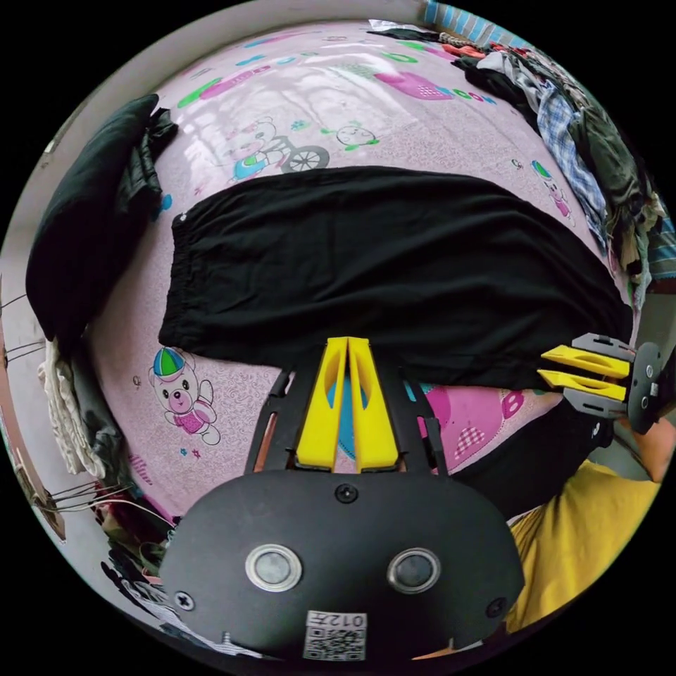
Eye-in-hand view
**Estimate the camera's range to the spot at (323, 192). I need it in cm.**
19.3 centimetres.

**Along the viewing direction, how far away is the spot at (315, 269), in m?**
0.206 metres.

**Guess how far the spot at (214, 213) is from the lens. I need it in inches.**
7.7 inches.

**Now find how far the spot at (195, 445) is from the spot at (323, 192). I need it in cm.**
40.4 centimetres.

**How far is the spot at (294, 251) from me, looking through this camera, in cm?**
20.4 centimetres.

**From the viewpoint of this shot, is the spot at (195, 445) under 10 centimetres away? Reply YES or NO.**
NO.

